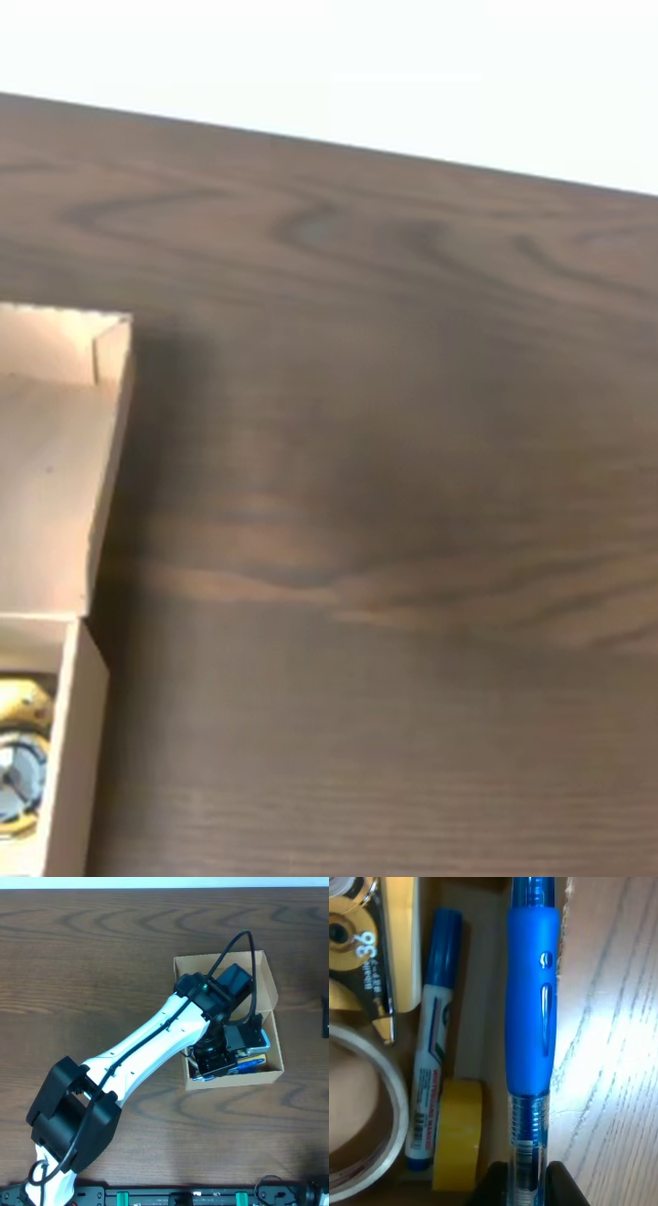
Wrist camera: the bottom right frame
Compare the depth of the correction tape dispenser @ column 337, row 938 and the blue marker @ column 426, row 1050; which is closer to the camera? the correction tape dispenser
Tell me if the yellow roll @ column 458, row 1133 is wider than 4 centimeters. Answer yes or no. no
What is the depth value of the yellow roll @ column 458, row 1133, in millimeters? 153 millimeters
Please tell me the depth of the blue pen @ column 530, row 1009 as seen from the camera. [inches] 3 inches
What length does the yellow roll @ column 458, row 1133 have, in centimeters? 6 centimeters
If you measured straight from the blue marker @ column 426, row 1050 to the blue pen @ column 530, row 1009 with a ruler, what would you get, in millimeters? 111 millimeters
